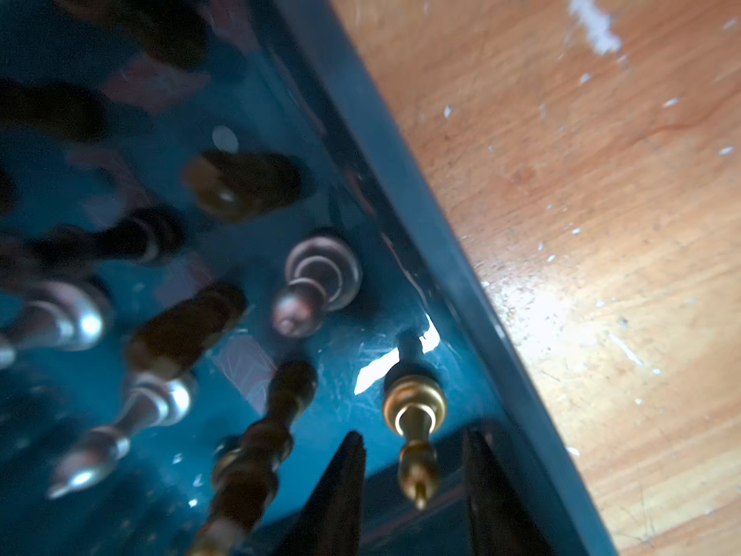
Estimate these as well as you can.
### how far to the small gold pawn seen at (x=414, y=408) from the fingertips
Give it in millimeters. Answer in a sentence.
The Euclidean distance from the gripper fingertips to the small gold pawn seen at (x=414, y=408) is 23 millimeters.

